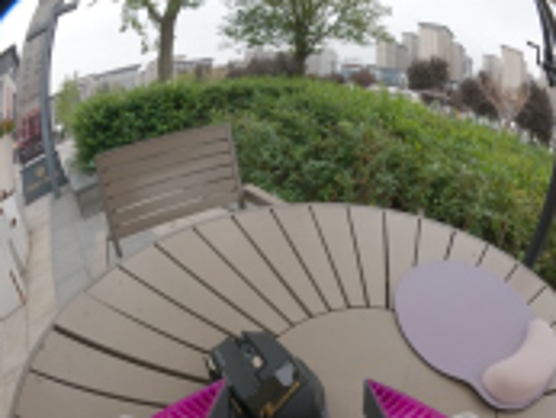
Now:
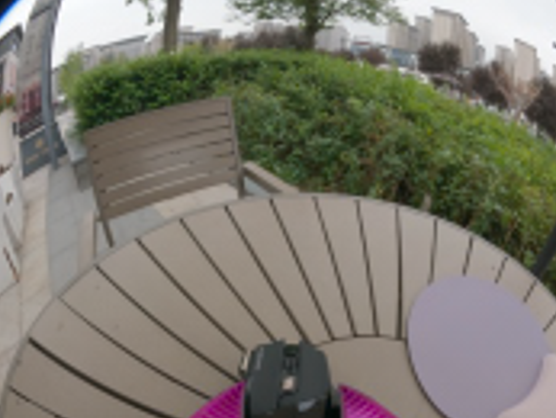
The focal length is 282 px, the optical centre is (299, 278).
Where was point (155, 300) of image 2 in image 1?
[175, 288]
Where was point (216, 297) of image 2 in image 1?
[229, 283]
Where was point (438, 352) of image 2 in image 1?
[424, 317]
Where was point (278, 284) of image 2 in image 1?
[280, 272]
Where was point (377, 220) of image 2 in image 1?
[366, 220]
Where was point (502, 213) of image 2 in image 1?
[493, 218]
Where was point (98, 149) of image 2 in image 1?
[108, 172]
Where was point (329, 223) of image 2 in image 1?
[323, 224]
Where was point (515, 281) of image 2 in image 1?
[496, 264]
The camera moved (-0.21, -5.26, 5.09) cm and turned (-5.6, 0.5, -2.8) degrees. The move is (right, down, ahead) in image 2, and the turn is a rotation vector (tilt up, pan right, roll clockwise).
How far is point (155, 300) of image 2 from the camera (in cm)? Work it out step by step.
Match in image 1: (175, 288)
Lens distortion: too large to triangulate
Depth by eye: about 28.1 cm
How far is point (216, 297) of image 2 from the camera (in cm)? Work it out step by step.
Match in image 1: (229, 283)
Lens distortion: small
Corrected for the turn = (229, 283) rotated by (5.6, -0.5, 2.8) degrees = (227, 252)
Parallax in y = 252 - 297 = -45 px
Pixels from centre = 252 - 278 = -26 px
Depth = (focal length * move down - pixels from centre * move ahead) / parallax = (282 * (-5.26) - (-26) * 5.09) / (-45) = (-1483.32 - (-132.34)) / (-45) = -1350.98 / (-45) = 30.0 cm
